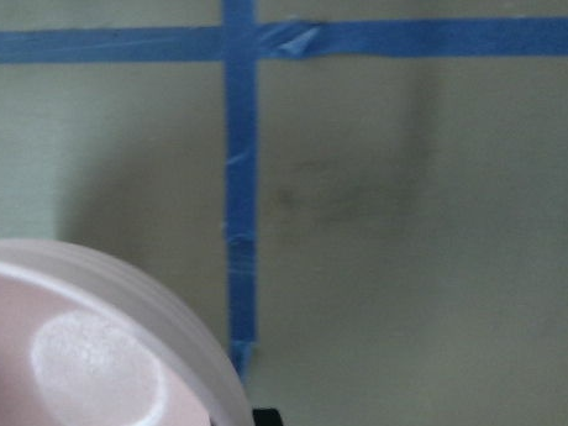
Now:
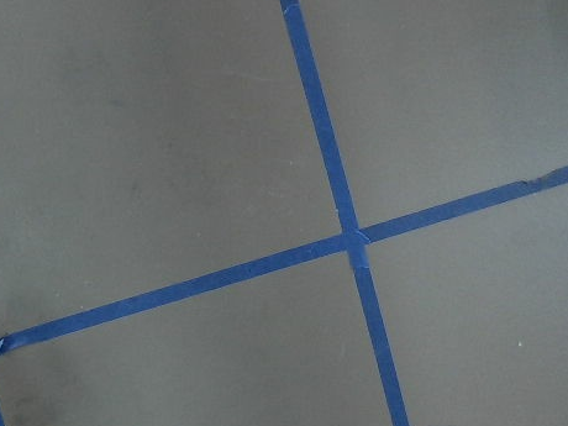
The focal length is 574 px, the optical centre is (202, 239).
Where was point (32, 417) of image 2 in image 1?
[312, 201]
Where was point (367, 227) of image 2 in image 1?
out of view
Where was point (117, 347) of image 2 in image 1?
[544, 114]
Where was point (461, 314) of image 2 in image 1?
out of view
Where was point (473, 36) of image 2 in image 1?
out of view
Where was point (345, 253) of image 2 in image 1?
out of view
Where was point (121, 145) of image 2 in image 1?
out of view
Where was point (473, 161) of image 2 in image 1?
out of view
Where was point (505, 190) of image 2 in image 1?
out of view
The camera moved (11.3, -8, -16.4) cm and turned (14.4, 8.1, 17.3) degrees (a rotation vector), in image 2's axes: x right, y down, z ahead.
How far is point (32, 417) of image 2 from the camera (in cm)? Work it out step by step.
In image 1: (312, 201)
Lens distortion: small
Without the rotation = (312, 201) rotated by (-14.4, -8.1, -17.3) degrees = (237, 325)
Shift in x = 237 - 32 = 205 px
Pixels from centre = 237 - 202 = 35 px
Depth = (focal length * move right - pixels from centre * move ahead) / shift = (574 * 11.3 - 35 * (-16.4)) / 205 = (6486.2 - (-574)) / 205 = 7060.2 / 205 = 34.4 cm
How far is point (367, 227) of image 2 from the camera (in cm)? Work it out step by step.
In image 1: out of view, so can't triangulate
Depth ≈ 33.6 cm
